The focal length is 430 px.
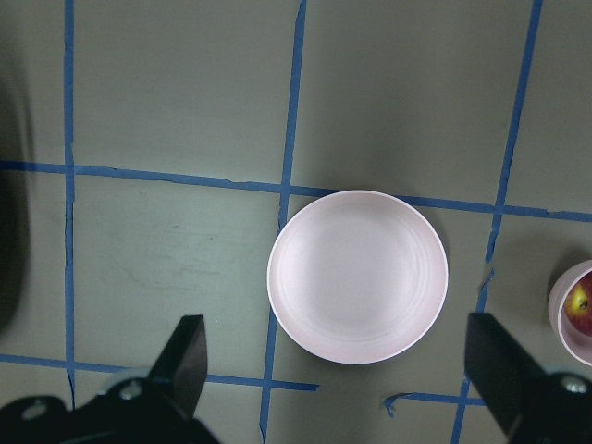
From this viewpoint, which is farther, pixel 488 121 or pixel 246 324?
pixel 246 324

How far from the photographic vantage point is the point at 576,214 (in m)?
0.487

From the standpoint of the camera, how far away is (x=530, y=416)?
0.267 feet

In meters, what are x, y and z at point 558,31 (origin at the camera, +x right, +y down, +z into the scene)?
(0.268, -0.199, 0.453)

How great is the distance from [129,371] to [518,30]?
582 millimetres

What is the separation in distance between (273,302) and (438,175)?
0.231m

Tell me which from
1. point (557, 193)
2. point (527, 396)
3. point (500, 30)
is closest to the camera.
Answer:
point (527, 396)

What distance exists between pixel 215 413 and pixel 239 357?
81 millimetres

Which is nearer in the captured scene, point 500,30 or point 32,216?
point 500,30

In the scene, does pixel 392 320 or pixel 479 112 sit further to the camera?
pixel 392 320

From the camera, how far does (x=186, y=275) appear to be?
19.70 inches

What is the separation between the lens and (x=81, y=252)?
496mm

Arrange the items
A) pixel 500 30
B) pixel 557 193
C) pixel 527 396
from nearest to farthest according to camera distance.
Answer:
pixel 527 396
pixel 500 30
pixel 557 193

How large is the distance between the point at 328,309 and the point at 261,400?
0.477 feet

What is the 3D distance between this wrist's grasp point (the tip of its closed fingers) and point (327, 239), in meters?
0.330

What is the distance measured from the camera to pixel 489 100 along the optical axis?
0.465 m

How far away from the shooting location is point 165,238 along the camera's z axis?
492mm

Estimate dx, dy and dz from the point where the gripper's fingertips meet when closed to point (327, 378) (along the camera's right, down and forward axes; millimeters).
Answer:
(18, 153, 364)

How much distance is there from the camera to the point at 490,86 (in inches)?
18.21

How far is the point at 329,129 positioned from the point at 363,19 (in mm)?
118

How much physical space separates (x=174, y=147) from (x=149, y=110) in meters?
0.047

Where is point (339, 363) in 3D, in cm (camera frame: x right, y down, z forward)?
(4.3, 17.2, 51.9)

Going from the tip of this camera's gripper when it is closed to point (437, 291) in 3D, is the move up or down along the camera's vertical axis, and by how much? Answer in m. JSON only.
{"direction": "down", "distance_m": 0.041}

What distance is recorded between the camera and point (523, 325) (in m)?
0.511

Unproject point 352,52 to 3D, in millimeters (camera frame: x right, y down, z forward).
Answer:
(52, -178, 456)

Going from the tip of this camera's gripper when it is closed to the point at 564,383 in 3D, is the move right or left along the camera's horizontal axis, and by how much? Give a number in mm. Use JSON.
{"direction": "right", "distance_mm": 49}

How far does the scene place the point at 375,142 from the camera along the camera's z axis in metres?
0.473
